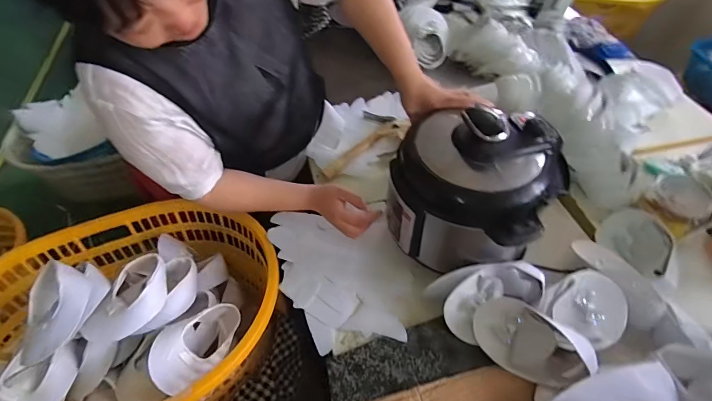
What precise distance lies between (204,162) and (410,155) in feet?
1.145

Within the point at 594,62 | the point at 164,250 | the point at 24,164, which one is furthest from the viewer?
the point at 24,164

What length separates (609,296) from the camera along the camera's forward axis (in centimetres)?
61.4

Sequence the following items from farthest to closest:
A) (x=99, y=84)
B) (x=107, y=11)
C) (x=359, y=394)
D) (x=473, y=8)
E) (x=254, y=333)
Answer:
(x=473, y=8), (x=254, y=333), (x=359, y=394), (x=99, y=84), (x=107, y=11)

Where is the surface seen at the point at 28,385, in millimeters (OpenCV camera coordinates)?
(-538, 303, 628)

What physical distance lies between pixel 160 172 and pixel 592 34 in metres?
1.230

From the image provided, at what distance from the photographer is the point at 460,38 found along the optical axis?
1.038 m

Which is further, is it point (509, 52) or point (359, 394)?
point (509, 52)

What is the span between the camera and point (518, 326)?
0.602 meters

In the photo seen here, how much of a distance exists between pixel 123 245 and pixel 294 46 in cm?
58.9

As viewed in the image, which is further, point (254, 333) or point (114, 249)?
point (114, 249)

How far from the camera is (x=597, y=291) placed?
61.9cm

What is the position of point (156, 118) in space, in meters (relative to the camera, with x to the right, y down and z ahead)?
(-0.286, -0.118, 0.548)

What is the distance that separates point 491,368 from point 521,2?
4.257 ft

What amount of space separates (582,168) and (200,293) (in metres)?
0.830

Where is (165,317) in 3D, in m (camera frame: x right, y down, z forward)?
(-0.334, 0.206, 0.673)

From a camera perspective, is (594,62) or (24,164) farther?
(24,164)

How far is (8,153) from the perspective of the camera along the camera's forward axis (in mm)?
1545

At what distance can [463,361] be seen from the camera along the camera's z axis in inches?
23.56

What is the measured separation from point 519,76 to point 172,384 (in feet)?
2.729

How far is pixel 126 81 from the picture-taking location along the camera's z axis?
52.1cm

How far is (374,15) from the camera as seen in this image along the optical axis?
0.669 metres

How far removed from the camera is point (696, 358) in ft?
1.730
